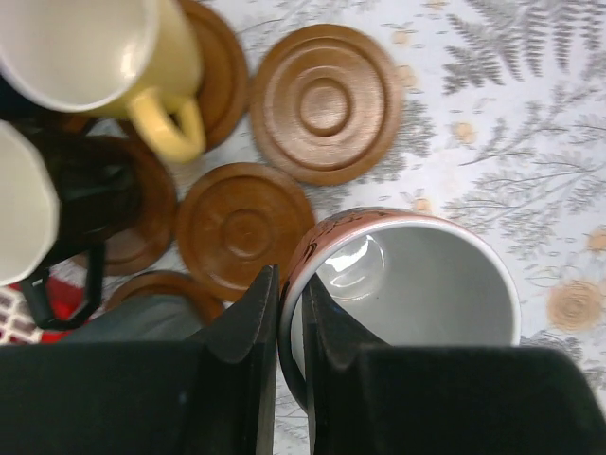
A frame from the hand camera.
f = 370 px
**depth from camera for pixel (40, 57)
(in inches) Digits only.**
7.4

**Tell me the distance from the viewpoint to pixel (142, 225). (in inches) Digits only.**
11.3

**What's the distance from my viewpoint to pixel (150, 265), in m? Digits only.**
0.292

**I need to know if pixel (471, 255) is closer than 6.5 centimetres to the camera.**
No.

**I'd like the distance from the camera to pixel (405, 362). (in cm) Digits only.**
3.2

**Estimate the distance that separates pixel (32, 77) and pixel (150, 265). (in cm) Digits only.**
15.4

